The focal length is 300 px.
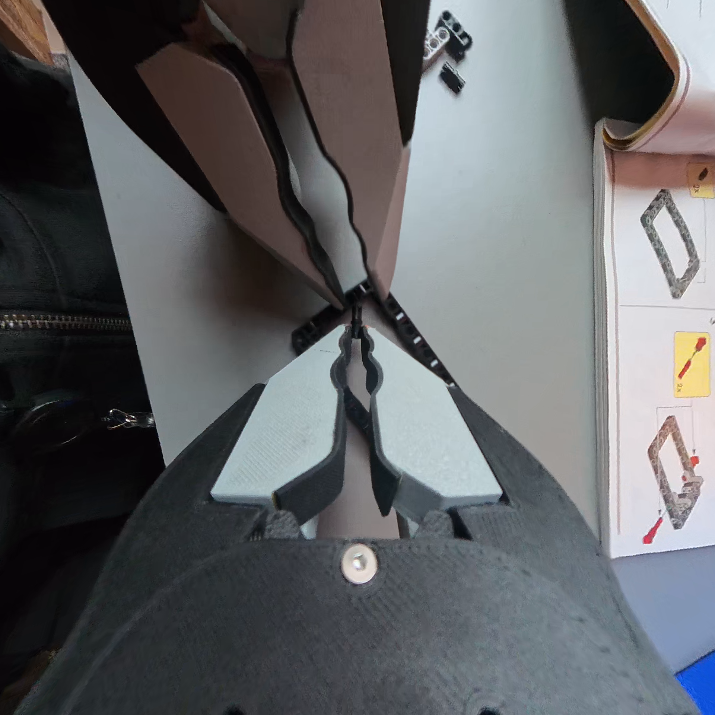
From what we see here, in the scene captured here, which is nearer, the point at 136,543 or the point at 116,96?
the point at 136,543

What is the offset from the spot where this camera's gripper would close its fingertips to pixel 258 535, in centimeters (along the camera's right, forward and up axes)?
(-1.9, -9.4, -4.9)

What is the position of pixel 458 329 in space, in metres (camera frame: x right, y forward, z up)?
(0.058, 0.173, 0.016)

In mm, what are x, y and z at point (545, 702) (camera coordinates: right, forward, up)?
(23, 37, -43)

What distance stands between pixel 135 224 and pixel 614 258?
0.885 ft

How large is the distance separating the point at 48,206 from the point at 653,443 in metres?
0.373

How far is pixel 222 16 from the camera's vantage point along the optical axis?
90 mm

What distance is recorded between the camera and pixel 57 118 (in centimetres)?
16.8

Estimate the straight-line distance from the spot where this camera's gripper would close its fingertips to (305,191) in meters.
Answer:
0.080

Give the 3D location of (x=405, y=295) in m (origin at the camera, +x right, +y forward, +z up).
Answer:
(0.027, 0.168, 0.035)

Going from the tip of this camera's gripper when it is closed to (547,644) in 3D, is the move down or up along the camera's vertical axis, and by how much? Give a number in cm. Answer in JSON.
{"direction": "down", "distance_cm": 5.4}

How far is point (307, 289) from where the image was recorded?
0.520ft

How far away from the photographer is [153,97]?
0.278 ft

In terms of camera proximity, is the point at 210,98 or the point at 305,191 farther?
the point at 305,191

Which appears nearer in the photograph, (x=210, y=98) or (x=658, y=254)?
(x=210, y=98)

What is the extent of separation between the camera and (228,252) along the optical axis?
152mm

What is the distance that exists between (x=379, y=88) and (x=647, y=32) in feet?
0.849

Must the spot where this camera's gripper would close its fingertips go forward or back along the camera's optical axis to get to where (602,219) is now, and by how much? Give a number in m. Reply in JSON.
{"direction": "forward", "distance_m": 0.034}

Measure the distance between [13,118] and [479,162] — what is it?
248mm

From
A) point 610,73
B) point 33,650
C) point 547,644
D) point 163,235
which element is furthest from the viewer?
point 610,73

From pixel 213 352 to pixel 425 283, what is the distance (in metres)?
0.119

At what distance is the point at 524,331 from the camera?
0.592ft

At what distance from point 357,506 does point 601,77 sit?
30.6 cm

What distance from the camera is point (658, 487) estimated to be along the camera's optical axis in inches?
7.43

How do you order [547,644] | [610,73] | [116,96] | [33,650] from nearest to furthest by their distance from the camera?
[547,644]
[116,96]
[33,650]
[610,73]

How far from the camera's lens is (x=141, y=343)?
0.144 metres

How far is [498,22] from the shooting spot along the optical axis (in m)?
0.181
